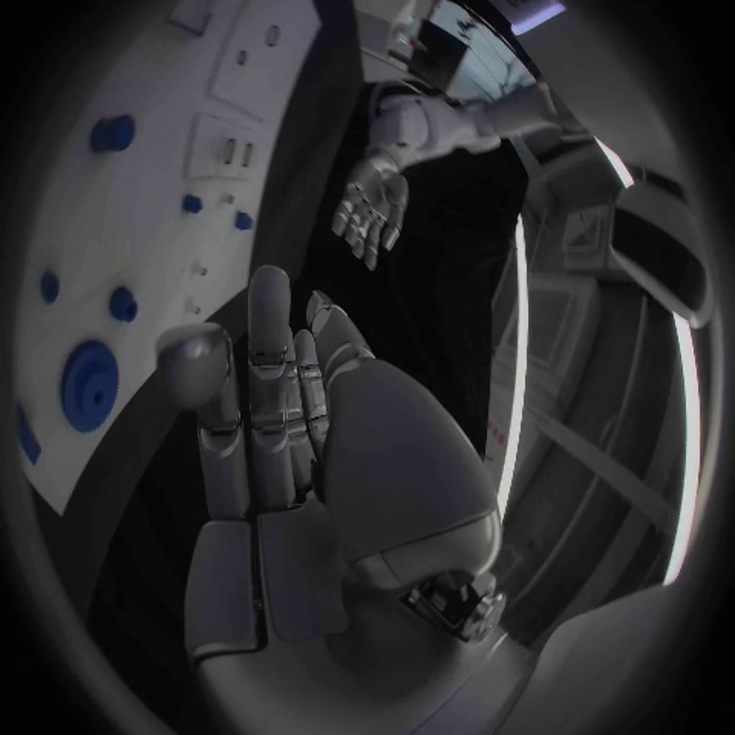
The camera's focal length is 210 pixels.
Query: distance from camera to the spot at (303, 141) in cm? Number only.
Result: 31.3
Query: distance from camera to the spot at (515, 216) in cm? Number only.
Result: 104.9
Query: distance from camera to the spot at (199, 253) in cm? Number only.
Result: 19.1
